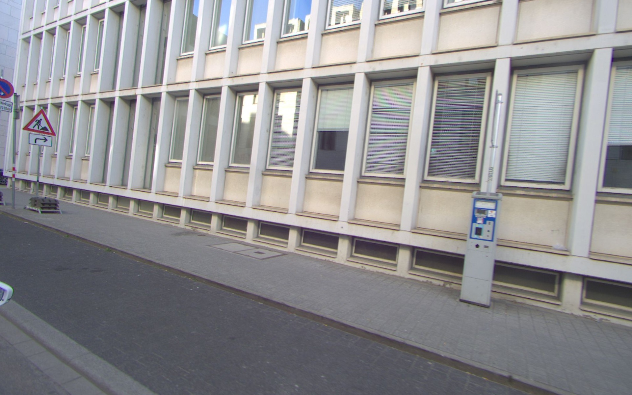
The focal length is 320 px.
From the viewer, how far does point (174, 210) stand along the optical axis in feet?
32.5

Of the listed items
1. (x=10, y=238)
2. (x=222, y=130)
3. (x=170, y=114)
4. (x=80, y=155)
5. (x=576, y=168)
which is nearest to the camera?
(x=576, y=168)

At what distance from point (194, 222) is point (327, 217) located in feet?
14.7

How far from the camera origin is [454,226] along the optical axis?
5.93 m

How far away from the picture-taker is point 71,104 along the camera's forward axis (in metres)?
13.2

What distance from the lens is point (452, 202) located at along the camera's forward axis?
596 centimetres

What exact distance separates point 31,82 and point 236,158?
1348 centimetres

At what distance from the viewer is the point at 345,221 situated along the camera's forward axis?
6.76 meters

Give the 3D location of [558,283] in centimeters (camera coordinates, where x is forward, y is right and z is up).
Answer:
(519, 386, -118)

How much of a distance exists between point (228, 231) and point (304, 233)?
7.78 feet

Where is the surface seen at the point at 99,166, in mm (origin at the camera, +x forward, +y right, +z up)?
(12108, -8119, 1445)

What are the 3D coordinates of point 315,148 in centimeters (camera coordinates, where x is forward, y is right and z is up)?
(756, -5, 129)

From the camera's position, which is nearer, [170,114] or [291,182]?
[291,182]

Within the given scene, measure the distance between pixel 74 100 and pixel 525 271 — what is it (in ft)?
51.6

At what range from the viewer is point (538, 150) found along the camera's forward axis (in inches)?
214

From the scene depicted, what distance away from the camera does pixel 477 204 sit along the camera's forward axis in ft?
16.3

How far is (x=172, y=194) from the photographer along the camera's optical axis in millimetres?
9683

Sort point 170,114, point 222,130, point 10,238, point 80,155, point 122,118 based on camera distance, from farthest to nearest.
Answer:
point 80,155 > point 122,118 > point 170,114 > point 222,130 > point 10,238

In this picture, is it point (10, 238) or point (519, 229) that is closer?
point (519, 229)

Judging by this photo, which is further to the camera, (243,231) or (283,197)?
(243,231)

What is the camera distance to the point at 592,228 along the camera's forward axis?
190 inches

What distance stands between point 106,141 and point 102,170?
1.06 m

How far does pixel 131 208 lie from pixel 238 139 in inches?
188
